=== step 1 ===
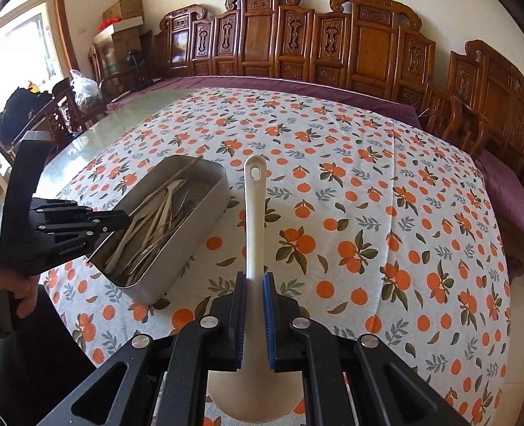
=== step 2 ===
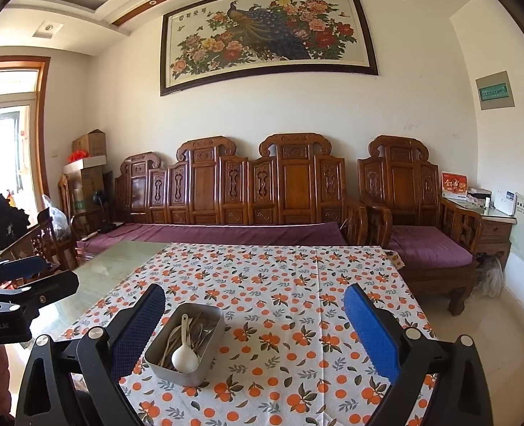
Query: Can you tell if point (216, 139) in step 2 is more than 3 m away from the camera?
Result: nope
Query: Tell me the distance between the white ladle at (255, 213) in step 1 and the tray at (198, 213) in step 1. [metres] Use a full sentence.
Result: As the crow flies, the white ladle at (255, 213) in step 1 to the tray at (198, 213) in step 1 is 0.128 m.
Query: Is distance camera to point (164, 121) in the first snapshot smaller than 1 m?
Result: yep
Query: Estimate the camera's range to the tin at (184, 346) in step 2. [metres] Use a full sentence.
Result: The tin at (184, 346) in step 2 appears at a camera distance of 0.372 m.
